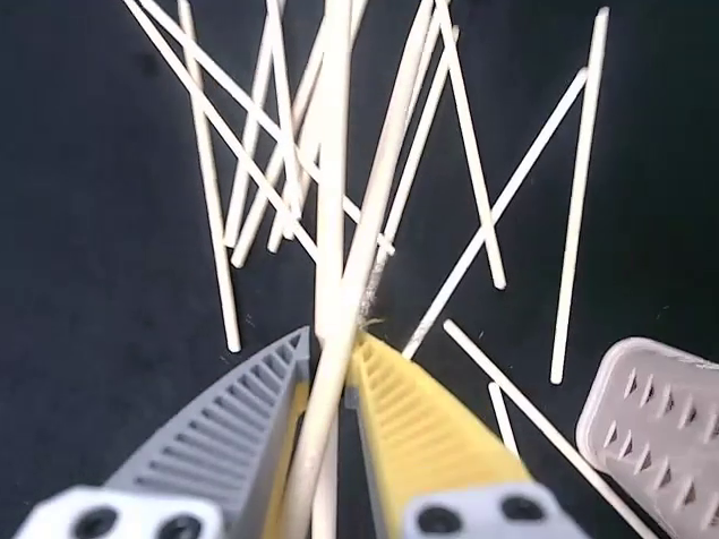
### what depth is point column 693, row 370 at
Along the camera's viewing axis, point column 693, row 370 is 220 millimetres out.

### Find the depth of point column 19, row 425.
In this image, the depth of point column 19, row 425 is roughly 292 millimetres.

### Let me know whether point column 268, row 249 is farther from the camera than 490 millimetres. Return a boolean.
False

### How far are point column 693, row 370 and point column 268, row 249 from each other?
The estimated distance from point column 268, row 249 to point column 693, row 370 is 206 millimetres.

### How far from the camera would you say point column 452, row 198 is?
The picture puts point column 452, row 198 at a depth of 276 millimetres.

